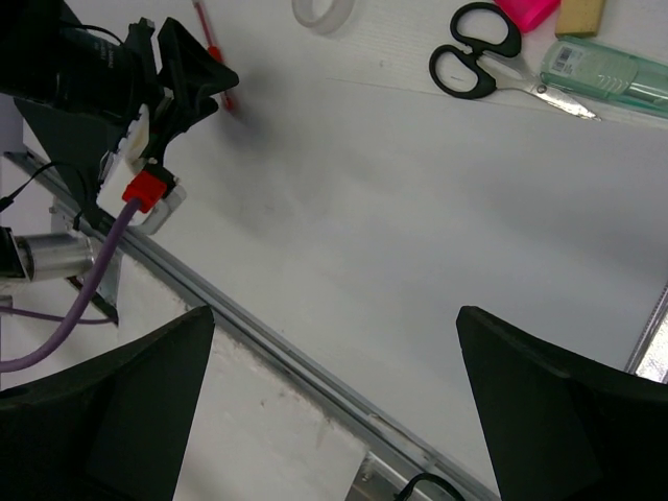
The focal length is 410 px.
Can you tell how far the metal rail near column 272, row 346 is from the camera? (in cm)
That's 42.6 cm.
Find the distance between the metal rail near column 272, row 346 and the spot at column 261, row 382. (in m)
About 0.043 m apart.
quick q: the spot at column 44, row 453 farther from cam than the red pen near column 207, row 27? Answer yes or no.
No.
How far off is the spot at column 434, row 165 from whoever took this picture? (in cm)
About 30.1 cm.
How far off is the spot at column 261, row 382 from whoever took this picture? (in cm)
About 43.3 cm.
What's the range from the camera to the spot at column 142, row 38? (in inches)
Estimated at 11.5 in.
